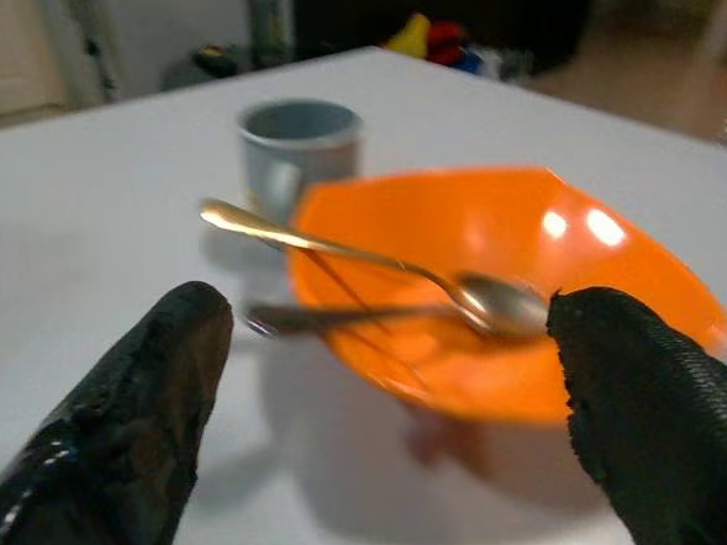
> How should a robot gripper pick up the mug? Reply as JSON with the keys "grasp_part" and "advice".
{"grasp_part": "handle or side wall", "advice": "Grip it gently and keep it level in case there is something inside."}
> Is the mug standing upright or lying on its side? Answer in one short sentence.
The mug is standing upright.
> Depth to the point at (493, 324), please. Give it in centimetres.
25.6
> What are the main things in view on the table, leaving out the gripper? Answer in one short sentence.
There is an orange bowl, a greyish mug and metal cutlery on a white table.
